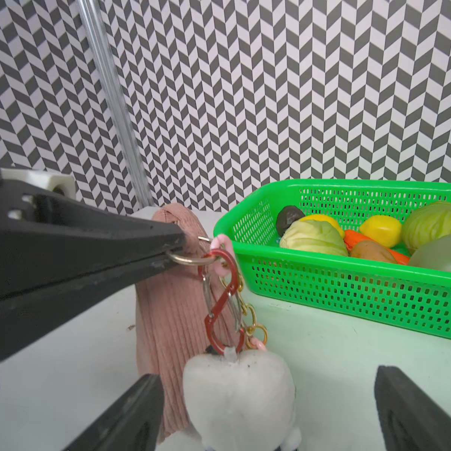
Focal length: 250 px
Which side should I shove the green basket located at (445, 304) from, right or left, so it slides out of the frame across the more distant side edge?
right

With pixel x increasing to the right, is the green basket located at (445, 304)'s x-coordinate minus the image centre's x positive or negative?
positive

